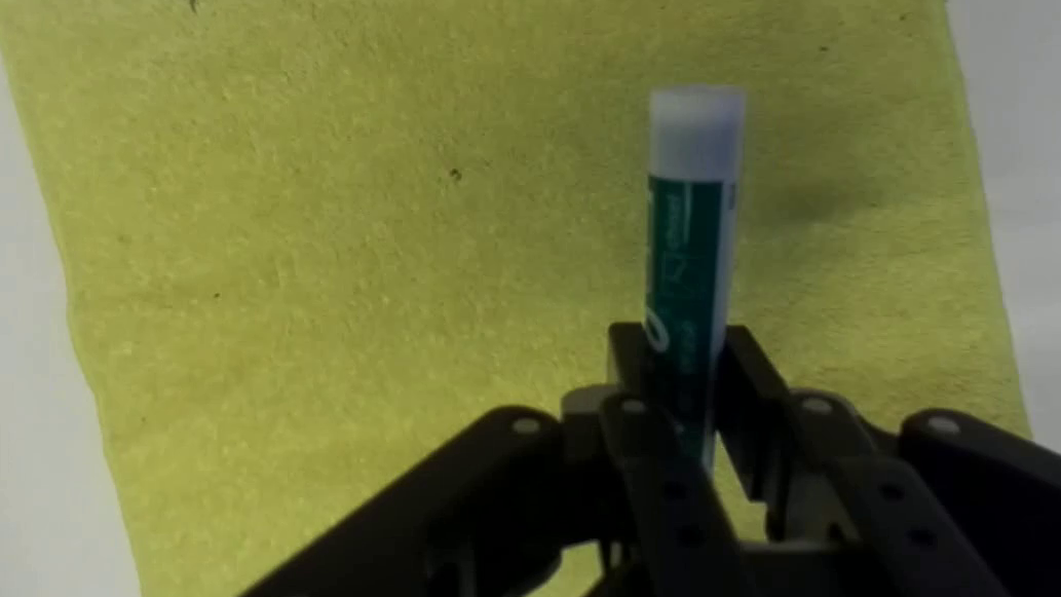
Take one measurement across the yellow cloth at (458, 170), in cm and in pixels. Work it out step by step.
Physical span ≈ 31.3 cm
Edges: (66, 270), (950, 45)
Span in the image = √((950 - 66)² + (270 - 45)²) = 912 px
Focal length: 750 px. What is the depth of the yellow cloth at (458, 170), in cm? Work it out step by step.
Distance from the camera = focal length × physical span / span in the image = 750 × 31.3 / 912 = 25.7 cm
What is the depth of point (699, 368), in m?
0.153
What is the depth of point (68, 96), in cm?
27.1
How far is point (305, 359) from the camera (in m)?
0.271
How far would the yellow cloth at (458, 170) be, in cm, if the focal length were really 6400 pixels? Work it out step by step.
Distance from the camera = focal length × physical span / span in the image = 6400 × 31.3 / 912 = 219.6 cm
